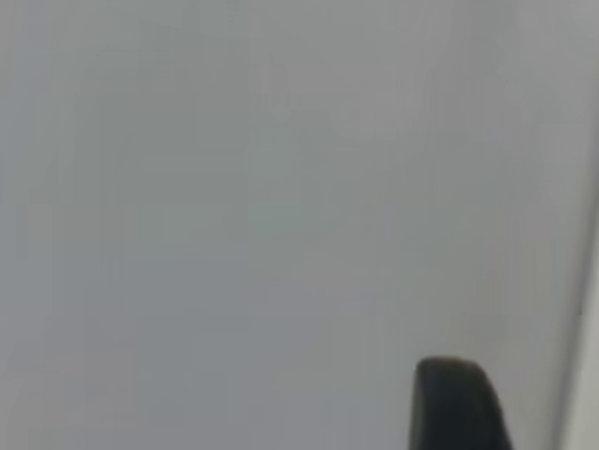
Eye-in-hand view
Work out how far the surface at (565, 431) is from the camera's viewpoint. It's roughly 65.3 cm from the lens.
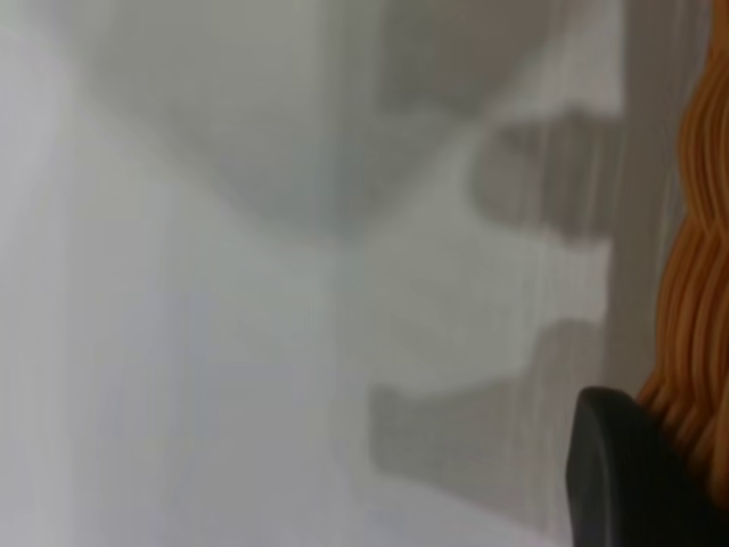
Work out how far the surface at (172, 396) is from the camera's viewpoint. It's roughly 22.8 cm from the lens.
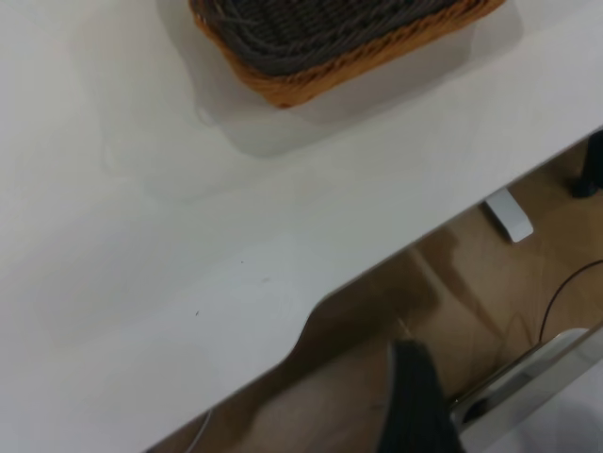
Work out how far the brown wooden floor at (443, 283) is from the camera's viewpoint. It's roughly 122.2 cm from the lens.
